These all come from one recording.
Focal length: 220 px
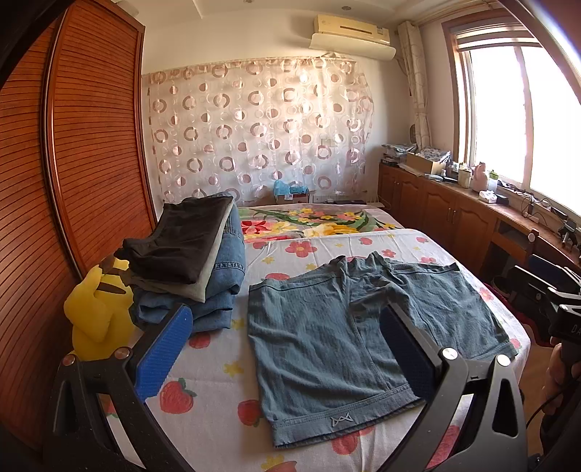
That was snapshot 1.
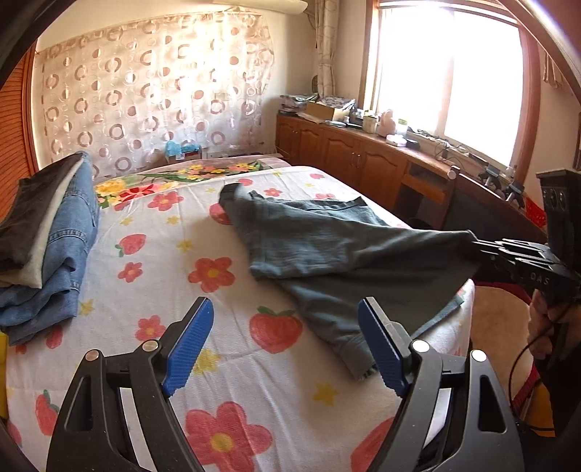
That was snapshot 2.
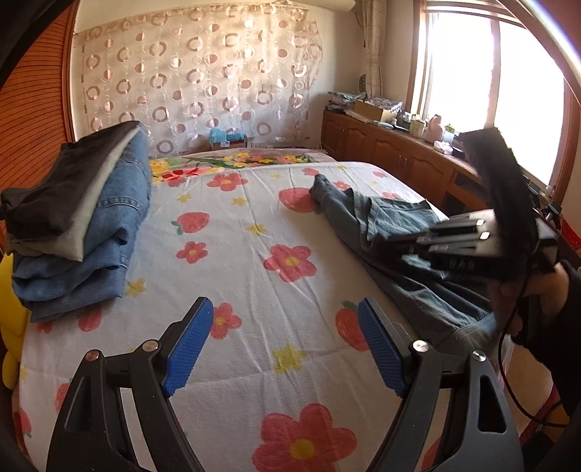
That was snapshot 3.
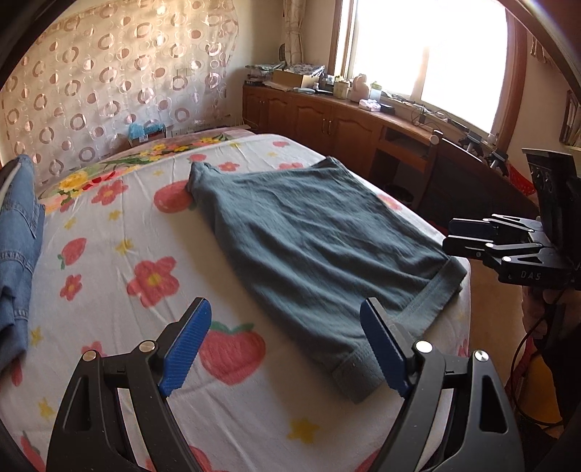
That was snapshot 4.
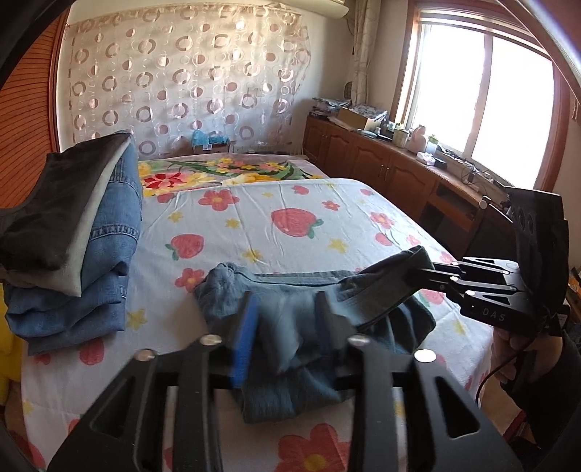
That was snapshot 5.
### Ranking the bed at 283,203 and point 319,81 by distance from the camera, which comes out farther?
point 319,81

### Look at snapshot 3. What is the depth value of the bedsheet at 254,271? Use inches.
8.3 in

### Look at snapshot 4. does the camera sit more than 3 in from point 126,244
yes

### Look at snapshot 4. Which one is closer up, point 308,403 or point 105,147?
point 308,403

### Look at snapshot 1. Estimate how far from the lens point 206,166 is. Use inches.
72.9 in

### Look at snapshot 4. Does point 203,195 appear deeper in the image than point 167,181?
no

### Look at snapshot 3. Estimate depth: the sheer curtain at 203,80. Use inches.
53.0 in

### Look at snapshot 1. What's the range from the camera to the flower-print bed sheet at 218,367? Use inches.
9.2 in

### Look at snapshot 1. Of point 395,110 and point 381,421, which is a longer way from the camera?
point 395,110

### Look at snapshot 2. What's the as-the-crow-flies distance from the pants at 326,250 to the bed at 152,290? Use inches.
7.7 in

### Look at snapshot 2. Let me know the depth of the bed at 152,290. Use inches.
8.0 in

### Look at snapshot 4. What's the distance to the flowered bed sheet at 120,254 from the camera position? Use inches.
7.3 in

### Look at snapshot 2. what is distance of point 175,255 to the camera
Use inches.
9.8 in

